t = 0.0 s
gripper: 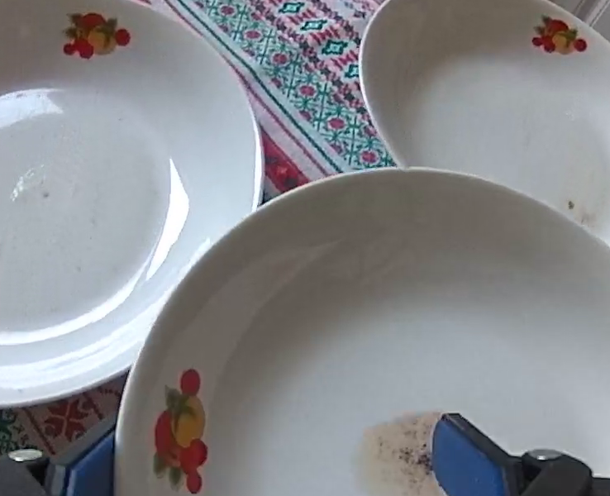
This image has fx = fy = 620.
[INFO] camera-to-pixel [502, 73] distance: 312 millimetres
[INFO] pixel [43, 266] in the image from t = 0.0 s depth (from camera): 217 millimetres
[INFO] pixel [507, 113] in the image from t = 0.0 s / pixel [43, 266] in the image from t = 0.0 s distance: 230 millimetres
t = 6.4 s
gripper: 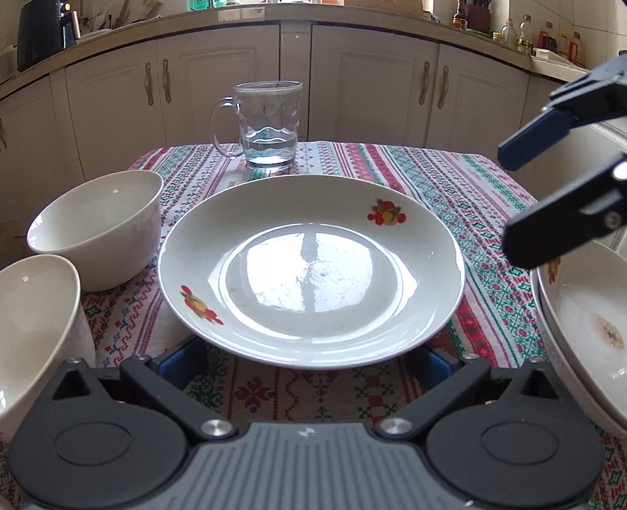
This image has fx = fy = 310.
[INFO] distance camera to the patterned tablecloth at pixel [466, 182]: 349 millimetres
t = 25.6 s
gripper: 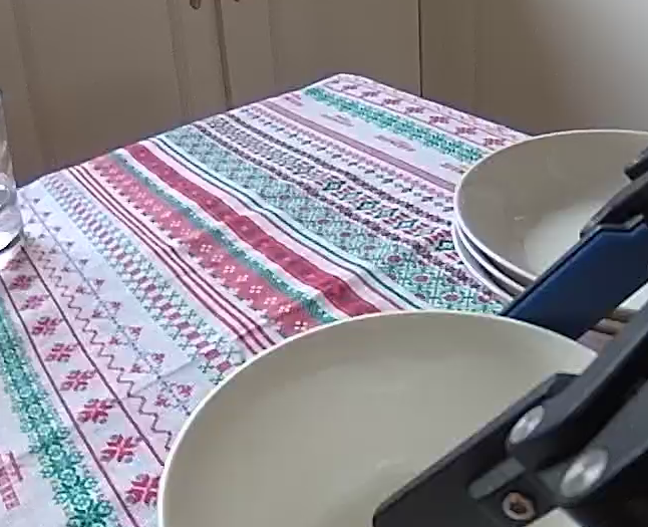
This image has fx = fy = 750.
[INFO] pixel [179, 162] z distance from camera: 535 millimetres
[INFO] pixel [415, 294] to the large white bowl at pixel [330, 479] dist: 183 millimetres
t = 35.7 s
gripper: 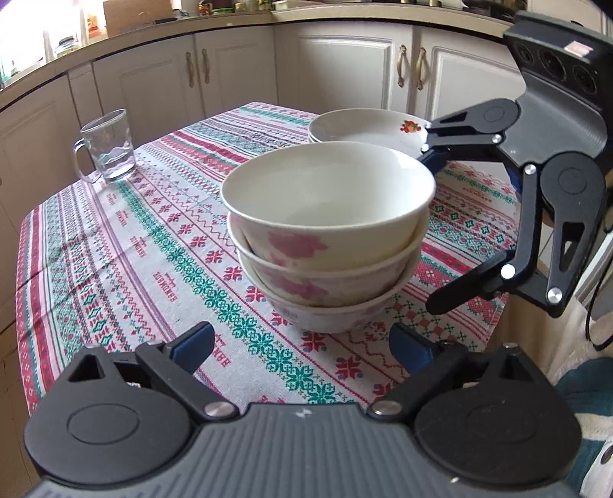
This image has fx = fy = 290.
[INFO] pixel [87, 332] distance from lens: 179 millimetres
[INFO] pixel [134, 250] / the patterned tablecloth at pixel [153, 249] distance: 24 millimetres
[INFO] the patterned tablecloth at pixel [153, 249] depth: 244 millimetres
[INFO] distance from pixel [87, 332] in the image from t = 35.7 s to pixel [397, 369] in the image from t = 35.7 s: 235 millimetres
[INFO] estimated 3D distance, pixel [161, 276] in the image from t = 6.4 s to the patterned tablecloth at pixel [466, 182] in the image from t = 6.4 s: 358 millimetres
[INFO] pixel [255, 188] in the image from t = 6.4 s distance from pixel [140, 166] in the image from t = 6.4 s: 255 millimetres
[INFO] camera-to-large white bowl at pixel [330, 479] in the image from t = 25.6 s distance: 179 millimetres
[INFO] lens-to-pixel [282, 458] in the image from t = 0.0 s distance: 152 millimetres
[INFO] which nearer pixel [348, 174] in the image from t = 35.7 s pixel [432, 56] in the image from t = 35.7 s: pixel [348, 174] in the image from t = 35.7 s
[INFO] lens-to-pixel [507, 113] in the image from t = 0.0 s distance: 299 millimetres
